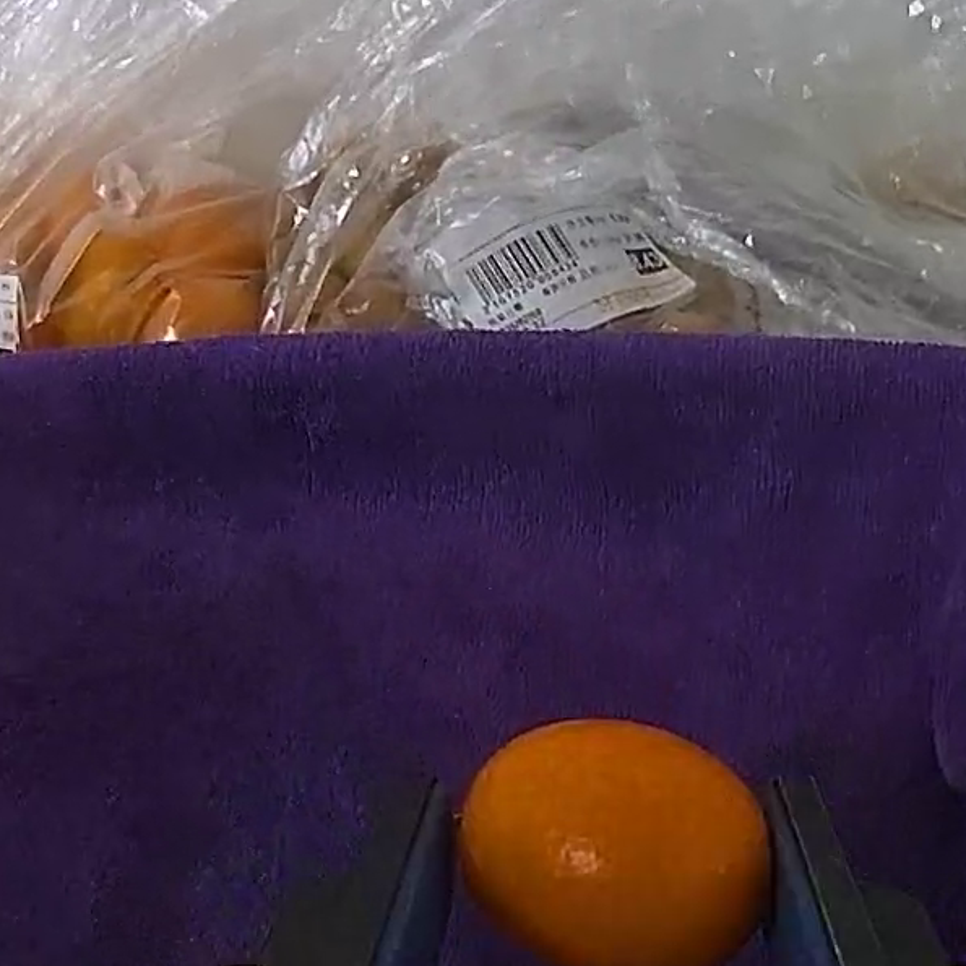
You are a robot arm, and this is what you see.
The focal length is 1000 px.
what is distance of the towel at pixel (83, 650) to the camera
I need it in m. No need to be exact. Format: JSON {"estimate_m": 0.19}
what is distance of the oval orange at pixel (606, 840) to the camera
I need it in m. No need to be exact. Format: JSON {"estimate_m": 0.10}
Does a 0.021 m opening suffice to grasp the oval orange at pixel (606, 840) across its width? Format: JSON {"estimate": false}
